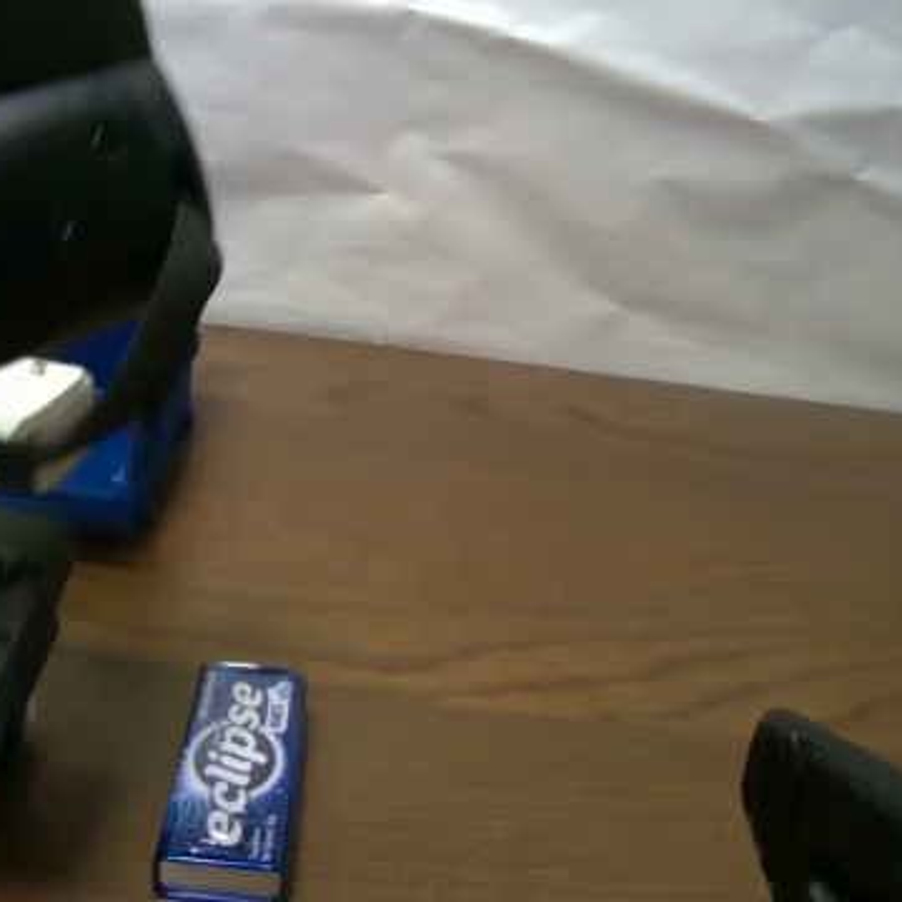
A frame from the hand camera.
**What's the fingertip-to-target distance if the target is the blue wrapper? Reply in plain English.**
17.1 centimetres in a straight line.

